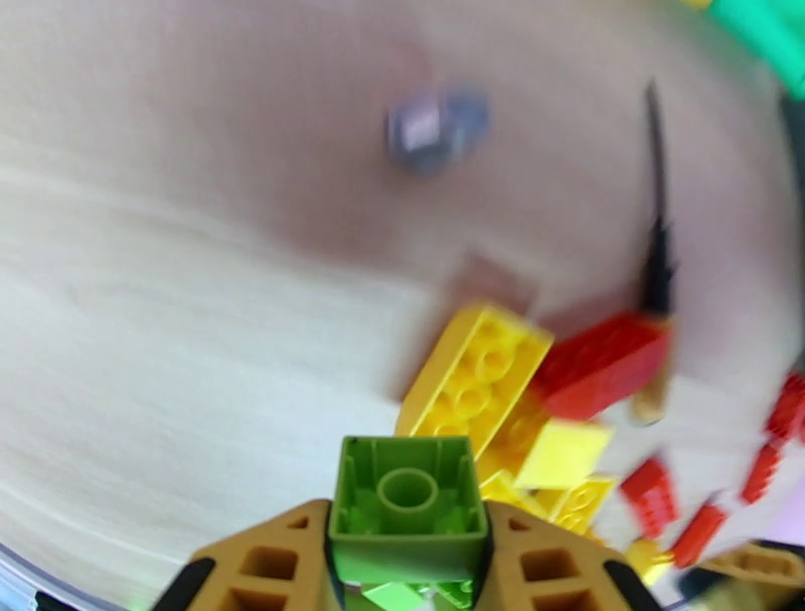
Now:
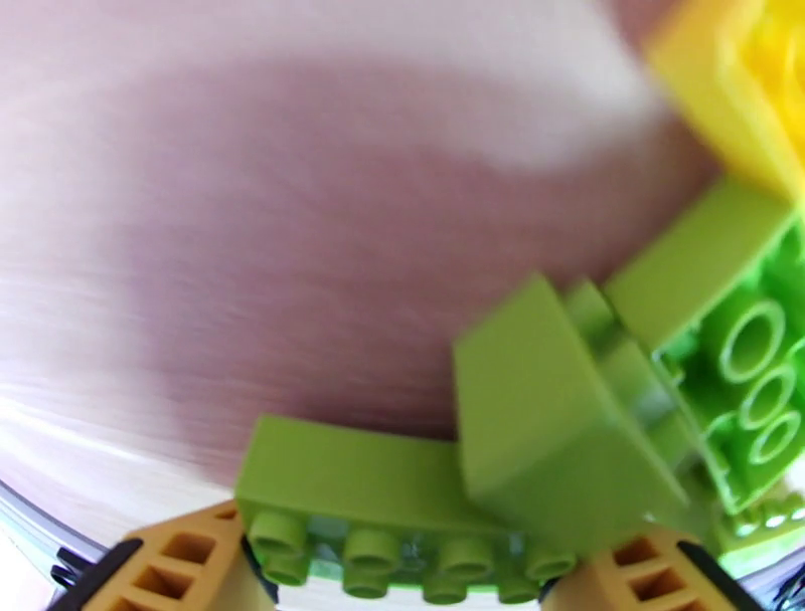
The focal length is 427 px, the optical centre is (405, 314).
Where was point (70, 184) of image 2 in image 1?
[198, 469]
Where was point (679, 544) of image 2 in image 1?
on the gripper
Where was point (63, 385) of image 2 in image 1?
[148, 529]
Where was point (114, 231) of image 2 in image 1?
[222, 493]
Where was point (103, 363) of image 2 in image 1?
[189, 529]
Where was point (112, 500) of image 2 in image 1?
[143, 578]
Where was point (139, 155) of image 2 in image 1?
[245, 475]
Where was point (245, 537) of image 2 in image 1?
on the gripper
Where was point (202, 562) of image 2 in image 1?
on the gripper
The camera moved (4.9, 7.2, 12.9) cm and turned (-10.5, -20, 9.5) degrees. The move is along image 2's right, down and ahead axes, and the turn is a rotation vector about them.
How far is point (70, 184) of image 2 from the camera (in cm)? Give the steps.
Same point in image 1: (198, 469)
Lens distortion: too large to triangulate
Depth by eye ≈ 6.2 cm
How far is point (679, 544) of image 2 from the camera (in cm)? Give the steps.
Same point in image 1: it moves with the camera, so can't triangulate
Depth by eye ≈ 6.0 cm
